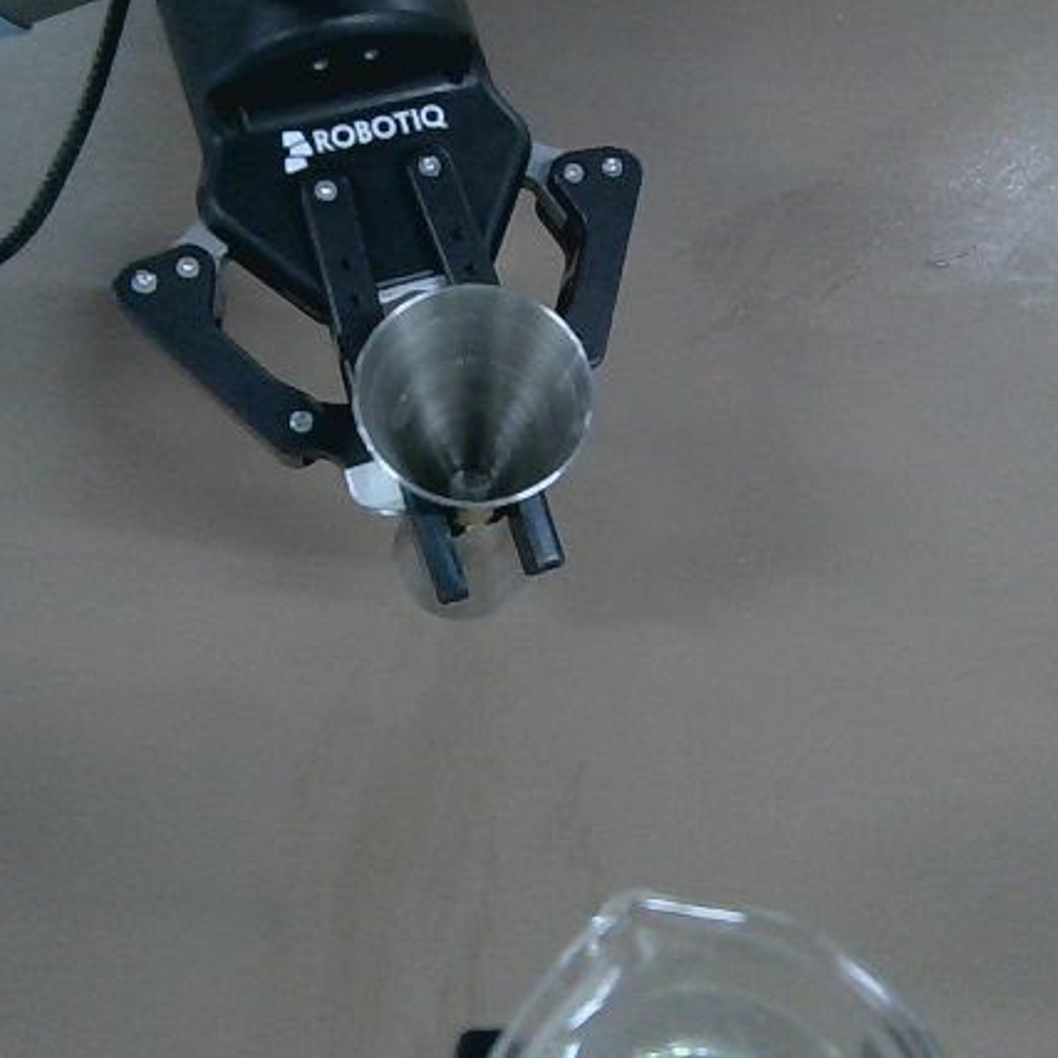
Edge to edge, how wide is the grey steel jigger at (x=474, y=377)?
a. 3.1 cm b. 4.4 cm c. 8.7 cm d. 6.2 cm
b
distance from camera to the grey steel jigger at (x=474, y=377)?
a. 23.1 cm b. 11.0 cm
a
